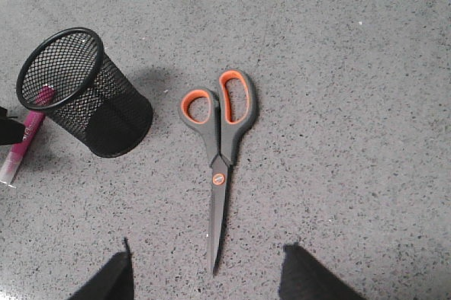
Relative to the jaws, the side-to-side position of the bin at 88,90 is 9.8 cm left.
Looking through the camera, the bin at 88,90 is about 31.2 cm away.
